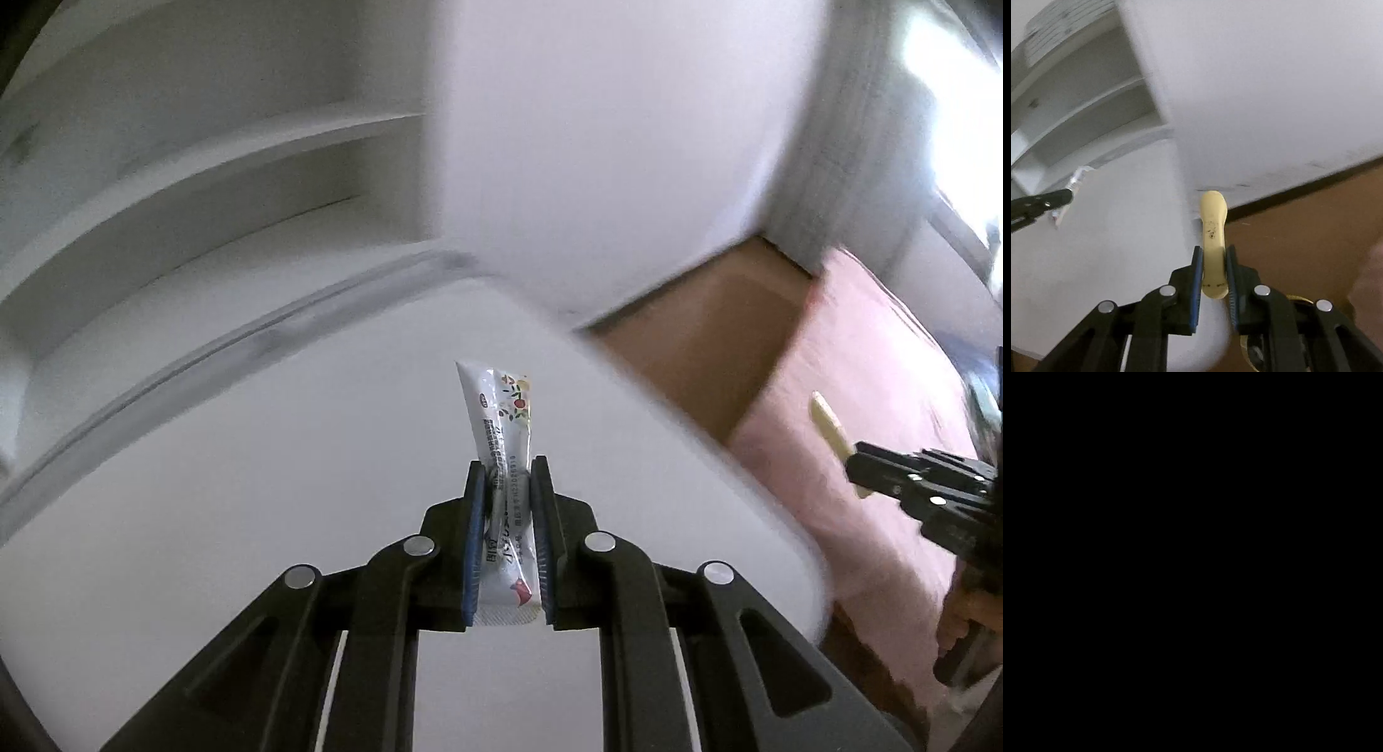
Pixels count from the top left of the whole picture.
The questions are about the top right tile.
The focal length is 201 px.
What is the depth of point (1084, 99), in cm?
43.7
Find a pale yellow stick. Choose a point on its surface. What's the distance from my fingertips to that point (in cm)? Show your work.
Where the fingertips would meet: pixel (1216, 264), depth: about 12.9 cm
Pale yellow stick: pixel (1212, 238), depth: about 12.5 cm
Ahead = object depth - fingertip depth = 12.5 - 12.9 = -0.4 cm
Right of the fingertips: about -0.2 cm
Down from the fingertips: about -1.8 cm
Total distance = sqrt(ahead^2 + right^2 + down^2) = sqrt((-0.4)^2 + (-0.2)^2 + (-1.8)^2) = 1.9 cm
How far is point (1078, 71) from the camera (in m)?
0.357
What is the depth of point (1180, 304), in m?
0.073
